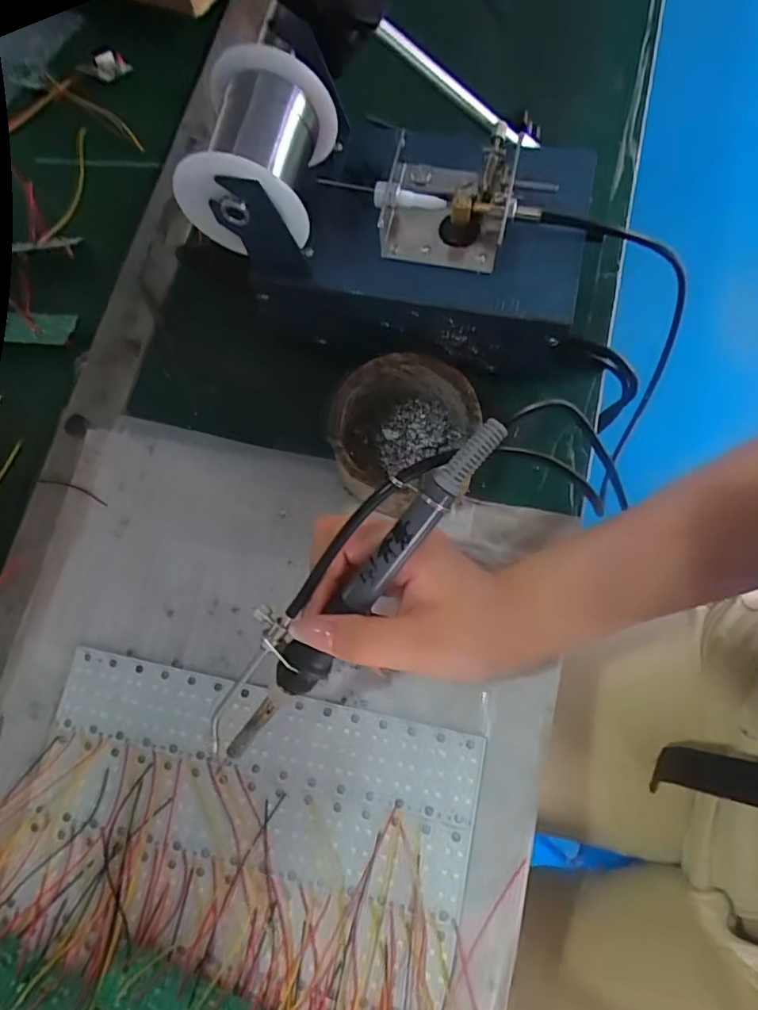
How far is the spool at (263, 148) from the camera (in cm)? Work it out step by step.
Opposite edges: (291, 53), (227, 249)
Physical span ≈ 10.2 cm
Span in the image = √((291 - 227)² + (249 - 53)²) = 206 px
Focal length ≈ 580 px
Depth = focal length × physical span / span in the image = 580 × 10.2 / 206 = 28.7 cm
